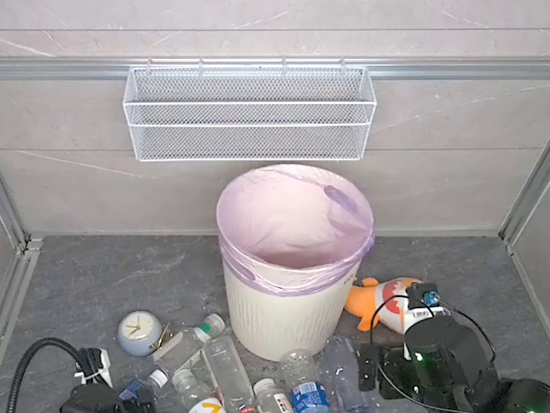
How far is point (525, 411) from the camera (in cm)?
48.7
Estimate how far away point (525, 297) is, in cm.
118.3
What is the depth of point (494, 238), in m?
1.25
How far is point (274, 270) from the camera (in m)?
0.78
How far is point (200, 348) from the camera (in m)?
0.98
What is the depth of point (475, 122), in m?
1.03
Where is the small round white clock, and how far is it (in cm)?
(138, 329), 101.0 cm
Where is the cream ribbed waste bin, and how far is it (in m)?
(267, 324), 0.909 m
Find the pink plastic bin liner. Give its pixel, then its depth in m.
(285, 231), 1.015 m
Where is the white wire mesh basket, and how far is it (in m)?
(330, 123), 0.893 m
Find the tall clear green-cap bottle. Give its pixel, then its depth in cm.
(221, 357), 101.0 cm
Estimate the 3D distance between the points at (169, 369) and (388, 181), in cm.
63.3
